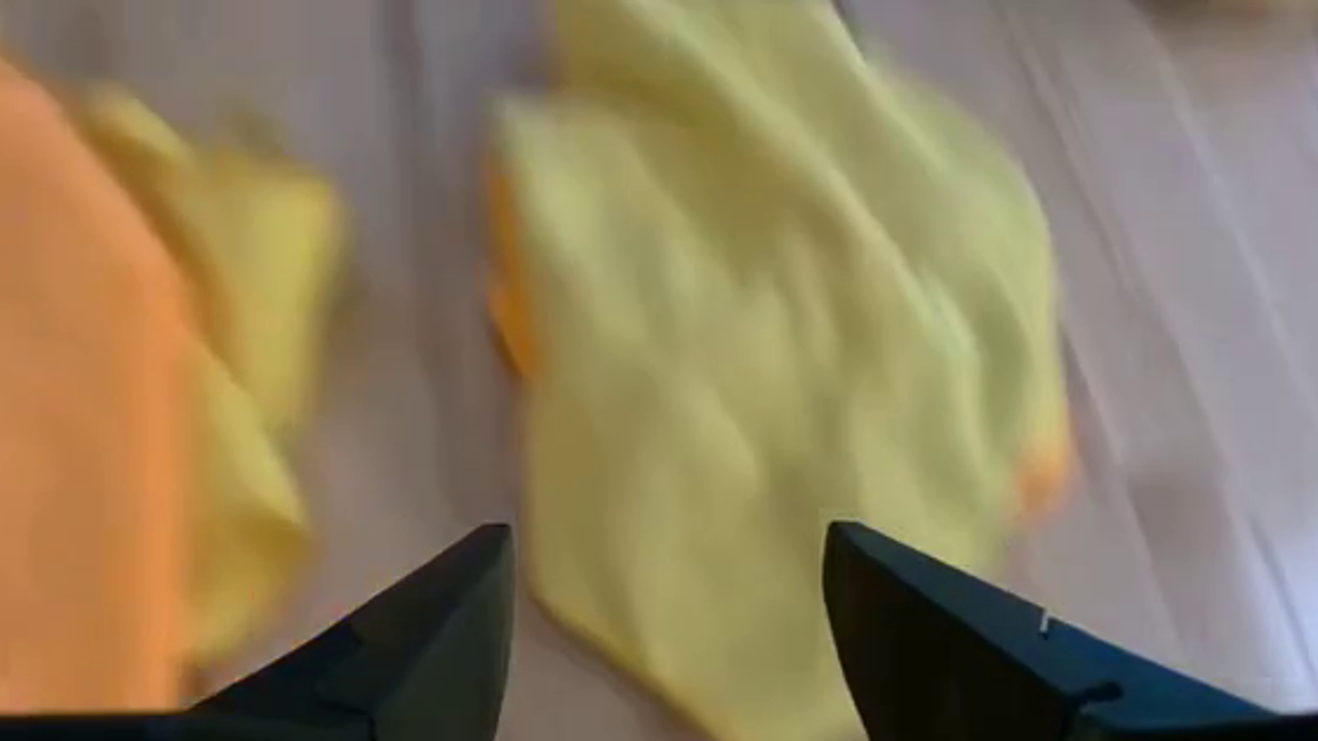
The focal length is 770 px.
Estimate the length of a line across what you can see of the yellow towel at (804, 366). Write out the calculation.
Actual size ≈ 15.6 cm
Endpoints: (527, 394), (1054, 342)
Size in pixels = √((1054 − 527)² + (394 − 342)²) = 530 px
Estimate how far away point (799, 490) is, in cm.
19.9
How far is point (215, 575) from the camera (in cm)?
19.4
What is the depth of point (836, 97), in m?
0.246
